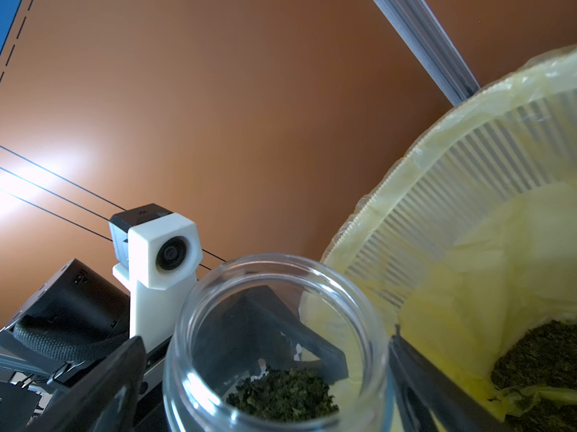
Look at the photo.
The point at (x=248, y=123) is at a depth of 495 mm.
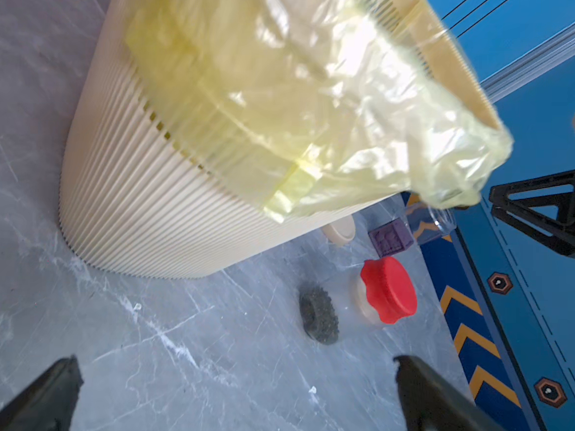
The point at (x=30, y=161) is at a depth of 285 mm.
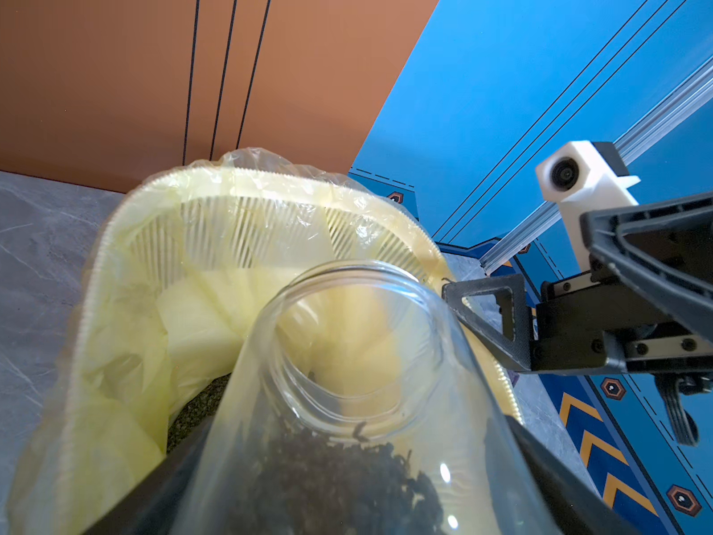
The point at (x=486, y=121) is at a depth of 560 mm.
